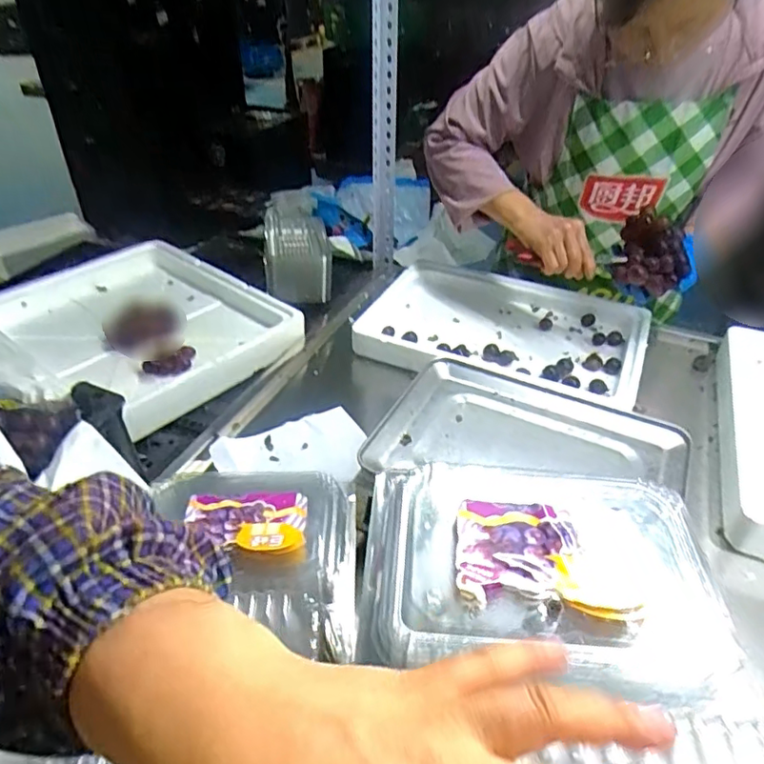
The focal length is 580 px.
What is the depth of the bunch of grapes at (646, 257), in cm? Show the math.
Opposite edges: (649, 206), (649, 297)
Physical size ≈ 13.4 cm
Size in the image = 297 - 206 = 91 px
Distance from the camera = focal length * physical size / size in the image = 580 * 13.4 / 91 = 85.4 cm
